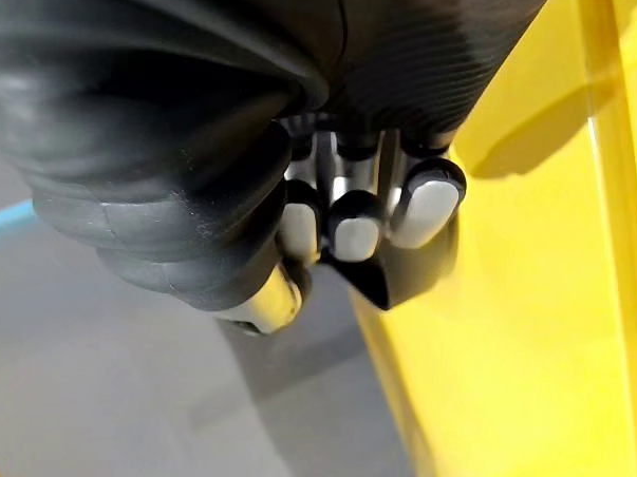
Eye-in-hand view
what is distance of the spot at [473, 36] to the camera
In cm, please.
Depth: 6.4 cm.
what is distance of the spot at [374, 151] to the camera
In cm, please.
Depth: 10.1 cm.
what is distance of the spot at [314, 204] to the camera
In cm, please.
Depth: 10.1 cm.
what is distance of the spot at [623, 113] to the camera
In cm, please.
Depth: 10.6 cm.
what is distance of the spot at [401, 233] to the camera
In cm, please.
Depth: 11.4 cm.
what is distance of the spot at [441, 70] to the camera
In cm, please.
Depth: 7.1 cm.
